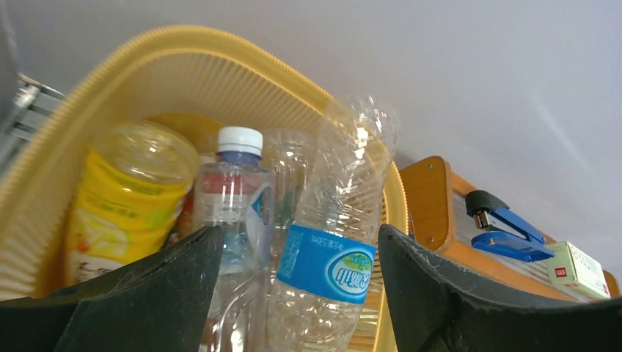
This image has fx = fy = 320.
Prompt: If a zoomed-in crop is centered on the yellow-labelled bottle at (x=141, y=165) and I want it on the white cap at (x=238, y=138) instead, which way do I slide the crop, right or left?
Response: right

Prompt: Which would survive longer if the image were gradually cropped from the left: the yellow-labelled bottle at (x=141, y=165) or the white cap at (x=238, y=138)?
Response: the white cap

